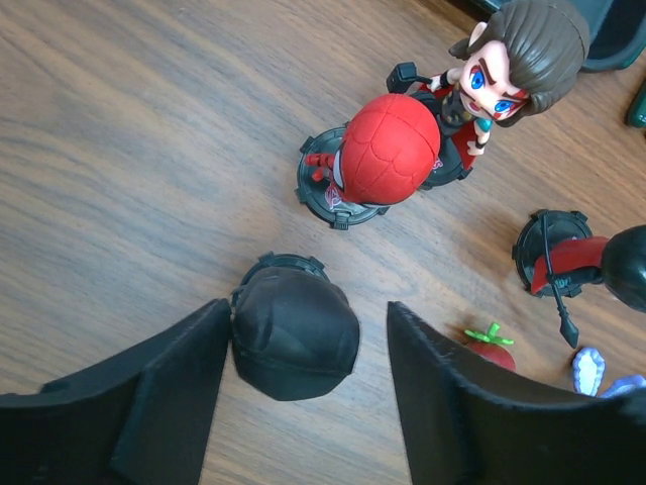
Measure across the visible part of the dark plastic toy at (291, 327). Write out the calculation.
True size ≈ 4.3 cm
Opposite edges: (233, 325), (359, 330)
Size in pixels = √((359 − 233)² + (330 − 325)²) = 126 px
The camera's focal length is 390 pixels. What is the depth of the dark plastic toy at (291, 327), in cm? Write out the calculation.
Depth = focal length × true size ÷ size in pixels = 390 × 4.3 ÷ 126 = 13.3 cm
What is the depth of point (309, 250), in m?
0.22
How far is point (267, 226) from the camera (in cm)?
21.7
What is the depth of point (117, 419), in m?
0.07
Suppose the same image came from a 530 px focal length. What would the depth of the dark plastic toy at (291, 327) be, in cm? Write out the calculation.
Depth = focal length × true size ÷ size in pixels = 530 × 4.3 ÷ 126 = 18.1 cm
